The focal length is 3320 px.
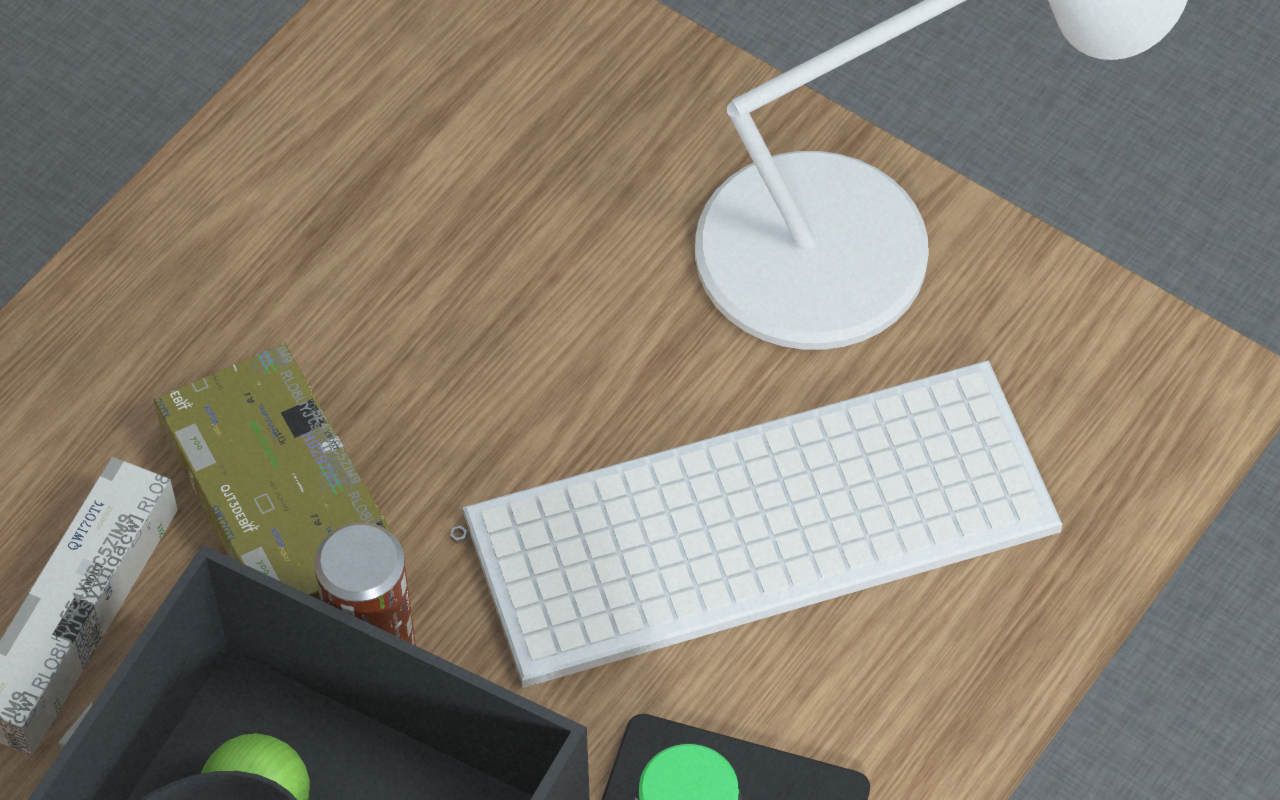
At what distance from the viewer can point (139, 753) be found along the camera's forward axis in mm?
2006

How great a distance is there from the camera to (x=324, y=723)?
2.045 meters

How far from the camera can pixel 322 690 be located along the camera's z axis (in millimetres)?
2050

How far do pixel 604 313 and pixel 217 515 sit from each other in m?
0.300

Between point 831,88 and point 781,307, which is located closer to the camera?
point 781,307

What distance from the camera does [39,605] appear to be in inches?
80.57

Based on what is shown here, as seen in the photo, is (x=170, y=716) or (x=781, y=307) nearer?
(x=170, y=716)

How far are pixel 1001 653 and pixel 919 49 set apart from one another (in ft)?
4.880

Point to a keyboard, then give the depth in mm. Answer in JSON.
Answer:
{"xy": [758, 522], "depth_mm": 2103}

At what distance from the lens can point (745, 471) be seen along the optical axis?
83.70 inches

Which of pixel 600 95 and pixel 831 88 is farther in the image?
pixel 831 88

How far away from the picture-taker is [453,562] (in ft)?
6.915

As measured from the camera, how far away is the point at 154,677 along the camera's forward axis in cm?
197.7

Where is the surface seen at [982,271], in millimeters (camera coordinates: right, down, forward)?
(229, -86, 2224)

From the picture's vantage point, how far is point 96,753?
76.40 inches

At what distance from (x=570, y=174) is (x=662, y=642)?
1.213 feet

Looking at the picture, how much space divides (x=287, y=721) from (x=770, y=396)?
38.4 centimetres

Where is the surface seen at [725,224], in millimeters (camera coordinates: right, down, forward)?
(57, -117, 2223)
